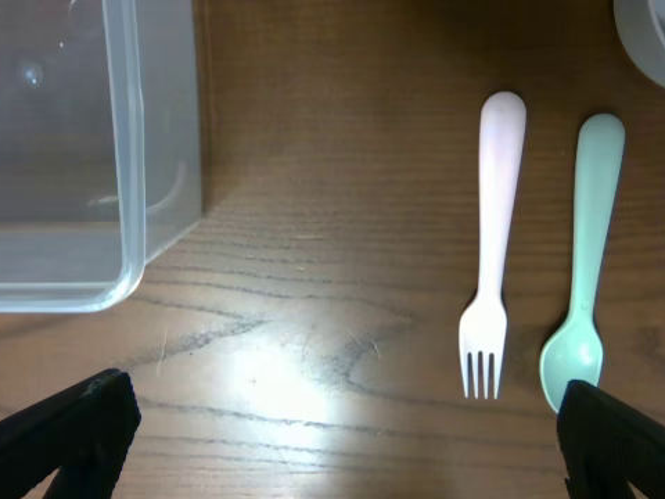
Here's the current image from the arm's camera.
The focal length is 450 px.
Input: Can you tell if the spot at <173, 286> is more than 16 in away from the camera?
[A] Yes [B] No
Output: [B]
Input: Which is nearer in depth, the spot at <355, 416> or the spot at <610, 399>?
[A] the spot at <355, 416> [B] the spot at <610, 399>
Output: [B]
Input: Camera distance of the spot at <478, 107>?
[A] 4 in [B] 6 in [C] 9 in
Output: [C]
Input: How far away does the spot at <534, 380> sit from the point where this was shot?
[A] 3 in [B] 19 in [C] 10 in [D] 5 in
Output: [C]
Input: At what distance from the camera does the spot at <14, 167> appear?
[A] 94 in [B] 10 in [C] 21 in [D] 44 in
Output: [B]
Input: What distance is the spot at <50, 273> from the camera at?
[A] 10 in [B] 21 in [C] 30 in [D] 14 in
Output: [A]
